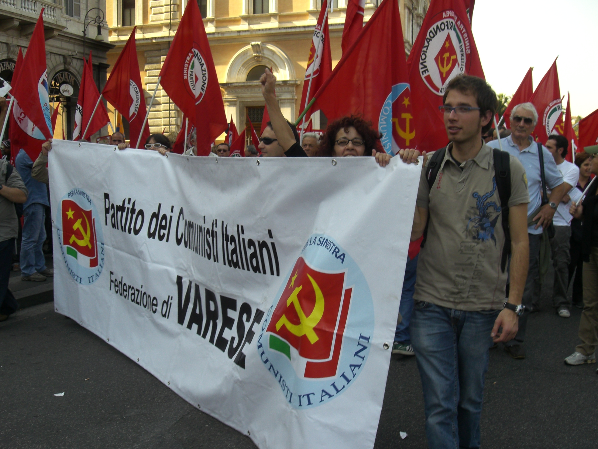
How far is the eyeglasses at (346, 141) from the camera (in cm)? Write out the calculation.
Opposite edges: (335, 142), (364, 141)
Physical span ≈ 13.9 cm
Span in pixels = √((364 − 335)² + (142 − 141)²) = 29 px
Focal length ≈ 660 px
Depth = focal length × physical span ÷ span in pixels = 660 × 13.9 ÷ 29 = 316.3 cm
